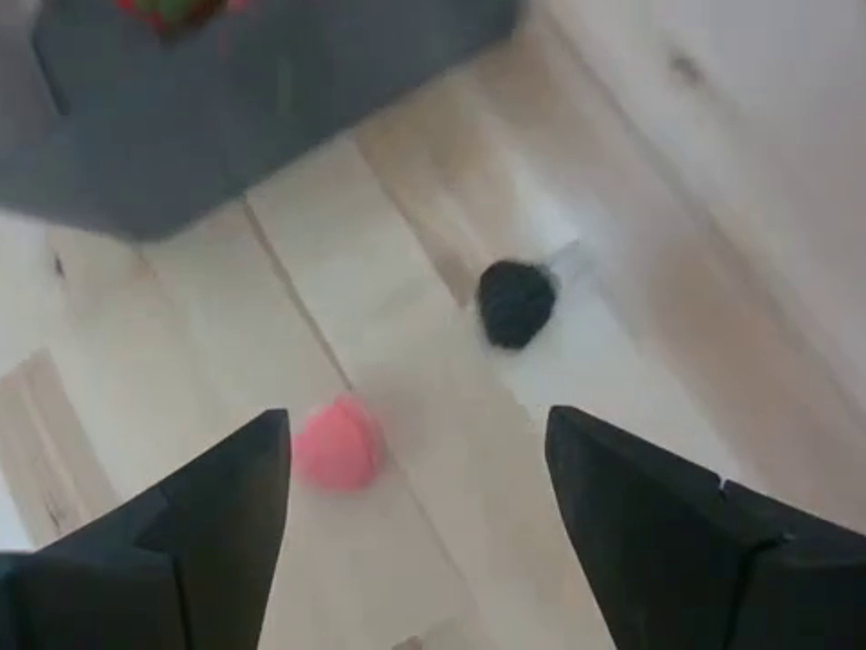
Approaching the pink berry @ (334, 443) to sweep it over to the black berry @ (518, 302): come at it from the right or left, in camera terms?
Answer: left
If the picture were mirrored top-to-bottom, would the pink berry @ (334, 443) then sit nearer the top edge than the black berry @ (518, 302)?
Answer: yes
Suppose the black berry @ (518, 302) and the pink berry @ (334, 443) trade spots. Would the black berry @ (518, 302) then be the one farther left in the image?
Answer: yes
